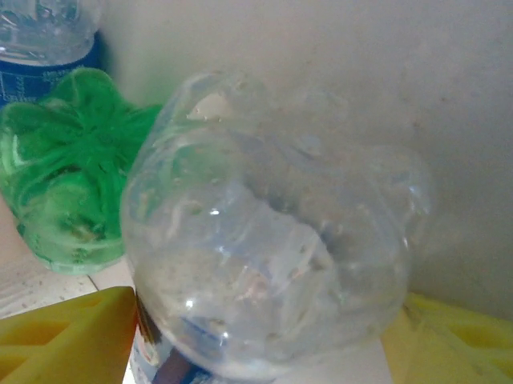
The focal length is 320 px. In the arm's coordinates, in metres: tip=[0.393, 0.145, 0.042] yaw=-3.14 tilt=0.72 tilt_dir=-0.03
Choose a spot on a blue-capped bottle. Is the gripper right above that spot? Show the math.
Blue-capped bottle: at (272, 264)
Where the gripper would land: (259, 304)
Offset right in the picture: about 0.011 m
Offset up in the picture: about 0.027 m
Picture right, in the arm's axes = (cos(yaw), sin(yaw)) = (cos(-3.14), sin(-3.14)) = (-1.000, -0.002)
Picture up, in the arm's axes = (-sin(yaw), cos(yaw)) = (0.002, -1.000)
Move = offset right * picture right + offset up * picture up = 0.011 * (-1.000, -0.002) + 0.027 * (0.002, -1.000) = (-0.011, -0.027) m
Target = tip + move = (0.393, 0.145) + (-0.011, -0.027) = (0.382, 0.118) m
Length of the move = sqrt((-0.011)^2 + (-0.027)^2) = 0.029 m
Lined up (within 0.02 m)? 0.029 >= 0.02, so no
